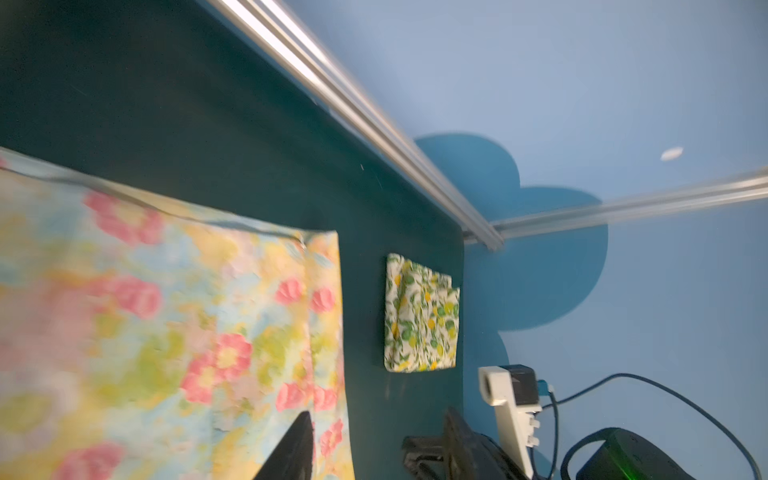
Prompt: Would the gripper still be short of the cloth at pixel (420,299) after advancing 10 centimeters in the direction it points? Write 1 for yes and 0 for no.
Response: 1

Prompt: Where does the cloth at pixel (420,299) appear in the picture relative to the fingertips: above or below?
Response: above

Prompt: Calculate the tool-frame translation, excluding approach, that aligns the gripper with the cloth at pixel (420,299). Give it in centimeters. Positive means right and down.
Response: [+7.6, +18.0]

